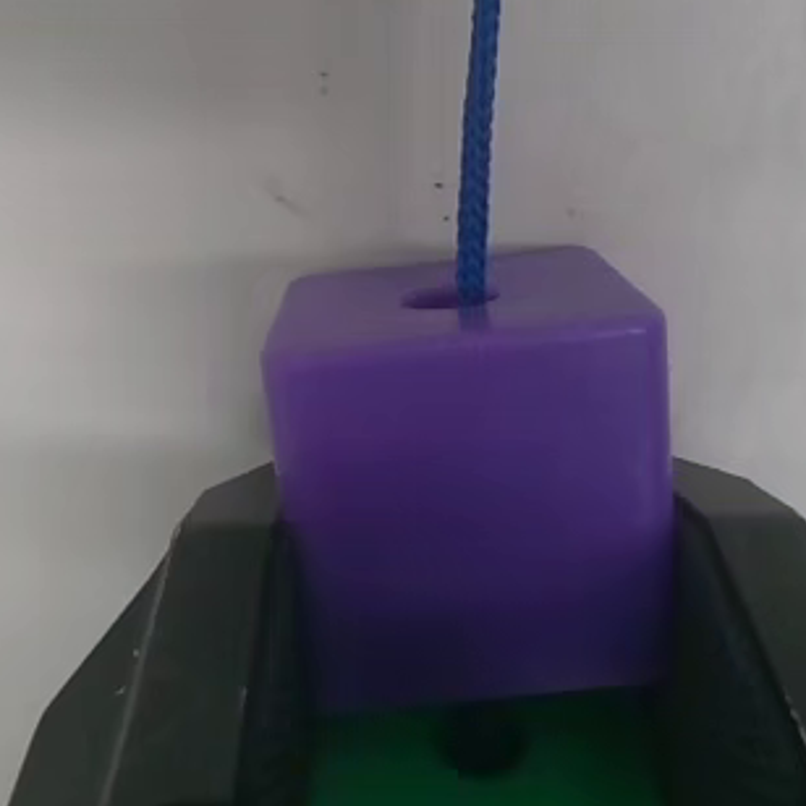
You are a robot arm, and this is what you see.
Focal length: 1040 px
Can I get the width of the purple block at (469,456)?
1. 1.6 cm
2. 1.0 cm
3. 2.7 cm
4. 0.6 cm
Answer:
3.
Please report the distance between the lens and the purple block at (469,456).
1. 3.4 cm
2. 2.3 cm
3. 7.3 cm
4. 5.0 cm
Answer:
3.
